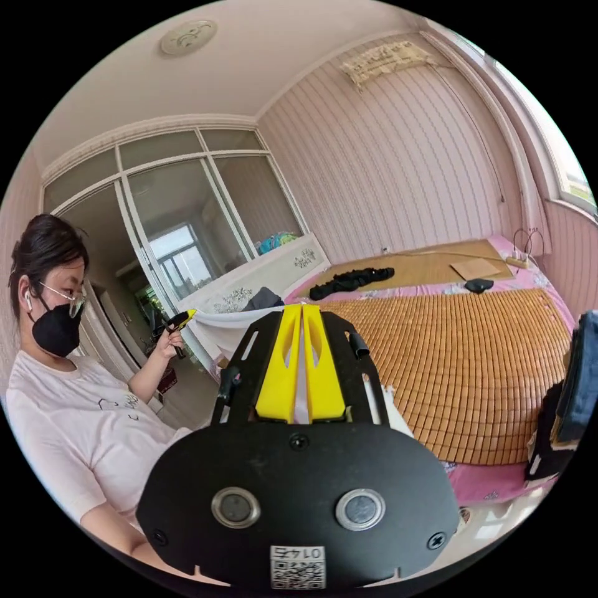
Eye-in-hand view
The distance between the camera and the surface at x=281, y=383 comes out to 0.068 m.
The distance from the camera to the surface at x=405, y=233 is 1.563 m.
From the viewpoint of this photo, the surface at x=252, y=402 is 0.060 m away.
